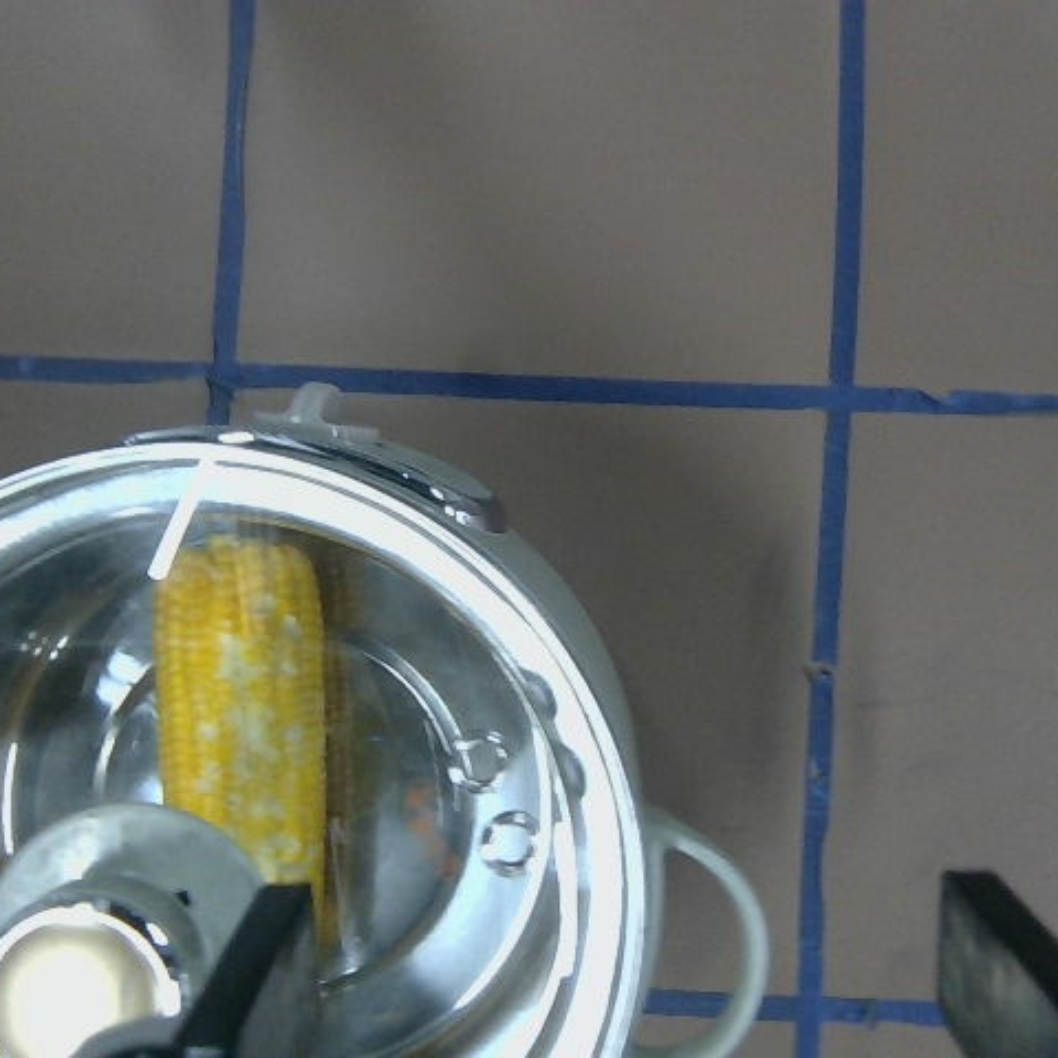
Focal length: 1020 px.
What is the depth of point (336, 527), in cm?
27.4
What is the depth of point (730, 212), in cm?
39.9
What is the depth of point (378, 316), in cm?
40.1
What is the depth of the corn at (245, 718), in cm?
30.1
